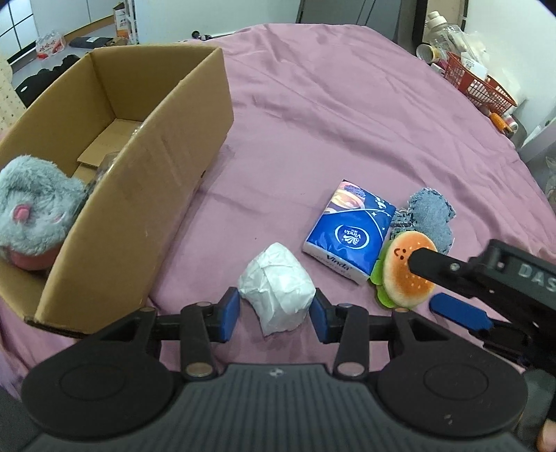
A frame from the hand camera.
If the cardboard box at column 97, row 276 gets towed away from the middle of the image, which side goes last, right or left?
right
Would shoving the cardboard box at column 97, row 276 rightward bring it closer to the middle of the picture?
yes
